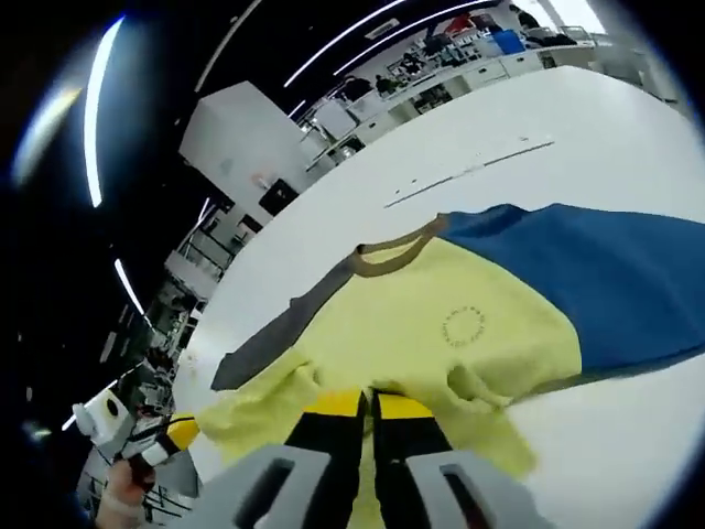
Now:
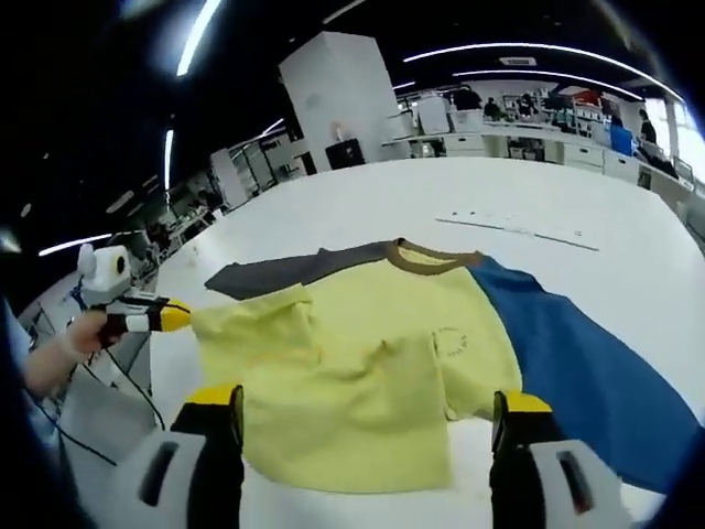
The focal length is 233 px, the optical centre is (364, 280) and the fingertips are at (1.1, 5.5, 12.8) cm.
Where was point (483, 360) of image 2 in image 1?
[511, 325]
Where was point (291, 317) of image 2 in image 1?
[295, 385]
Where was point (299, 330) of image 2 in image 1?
[307, 393]
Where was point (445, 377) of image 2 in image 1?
[478, 370]
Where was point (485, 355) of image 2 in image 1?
[510, 318]
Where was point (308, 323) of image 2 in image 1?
[315, 382]
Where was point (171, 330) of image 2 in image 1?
[187, 444]
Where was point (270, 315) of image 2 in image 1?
[273, 391]
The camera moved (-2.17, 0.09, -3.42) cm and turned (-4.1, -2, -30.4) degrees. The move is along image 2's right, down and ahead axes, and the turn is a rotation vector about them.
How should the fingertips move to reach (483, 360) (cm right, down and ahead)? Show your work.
Match in image 1: (511, 325)
Lens distortion: too large to triangulate
Depth ≈ 16.0 cm
Right of the camera ≈ 9.5 cm
Down from the camera ≈ 6.4 cm
From the fingertips = (right, down, depth) − fingertips = (9.5, 6.4, 16.0) − (1.1, 5.5, 12.8) = (8.4, 0.9, 3.2) cm
Between the fingers? no
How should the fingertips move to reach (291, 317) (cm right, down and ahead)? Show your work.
Match in image 1: (295, 385)
Lens distortion: too large to triangulate
Depth ≈ 25.3 cm
Right of the camera ≈ -8.3 cm
Down from the camera ≈ 4.2 cm
From the fingertips = (right, down, depth) − fingertips = (-8.3, 4.2, 25.3) − (1.1, 5.5, 12.8) = (-9.4, -1.3, 12.5) cm
Between the fingers? no
